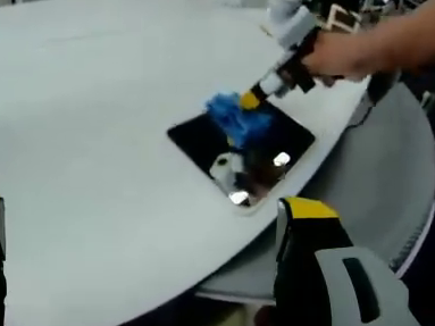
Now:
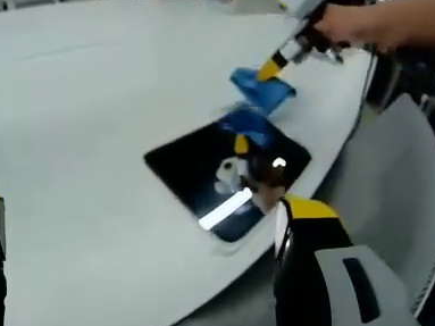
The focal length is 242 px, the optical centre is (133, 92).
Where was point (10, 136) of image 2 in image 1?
[38, 117]
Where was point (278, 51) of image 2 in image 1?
moved
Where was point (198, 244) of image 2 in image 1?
[218, 208]
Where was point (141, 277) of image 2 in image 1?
[170, 238]
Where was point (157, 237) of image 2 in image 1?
[182, 202]
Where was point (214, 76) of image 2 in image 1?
[223, 65]
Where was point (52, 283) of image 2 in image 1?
[88, 247]
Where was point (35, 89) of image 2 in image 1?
[58, 75]
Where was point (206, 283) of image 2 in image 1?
[227, 242]
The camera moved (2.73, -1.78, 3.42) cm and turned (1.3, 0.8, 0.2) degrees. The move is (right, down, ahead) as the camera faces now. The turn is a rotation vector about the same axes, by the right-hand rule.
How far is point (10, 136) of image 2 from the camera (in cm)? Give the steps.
Match in image 1: (38, 117)
Lens distortion: too large to triangulate
Depth by eye ≈ 32.0 cm
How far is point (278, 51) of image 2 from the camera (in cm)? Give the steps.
Match in image 1: it moved, so can't triangulate
Depth by eye ≈ 32.7 cm
